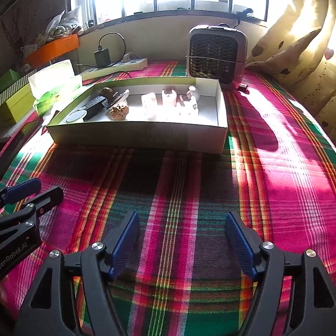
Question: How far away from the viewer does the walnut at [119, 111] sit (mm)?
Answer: Around 202 mm

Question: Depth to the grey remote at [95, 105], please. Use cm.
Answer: Around 22.6 cm

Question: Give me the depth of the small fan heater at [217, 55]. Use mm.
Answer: Around 229 mm

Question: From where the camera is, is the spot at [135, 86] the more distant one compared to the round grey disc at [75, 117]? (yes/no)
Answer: Yes

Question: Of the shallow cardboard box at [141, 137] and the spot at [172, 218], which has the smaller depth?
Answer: The spot at [172, 218]

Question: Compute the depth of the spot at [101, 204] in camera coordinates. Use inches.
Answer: Around 5.4 in

